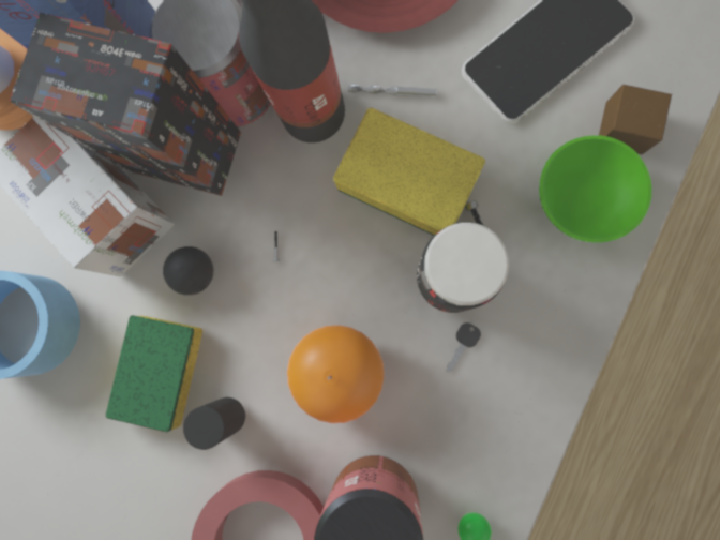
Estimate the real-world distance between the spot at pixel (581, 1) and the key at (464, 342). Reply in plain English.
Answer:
322 millimeters
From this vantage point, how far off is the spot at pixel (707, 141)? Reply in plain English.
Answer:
Depth: 1429 millimeters.
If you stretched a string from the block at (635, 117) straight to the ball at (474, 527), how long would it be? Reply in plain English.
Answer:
355 millimeters or so.
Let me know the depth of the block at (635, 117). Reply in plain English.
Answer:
It's about 458 millimeters away.
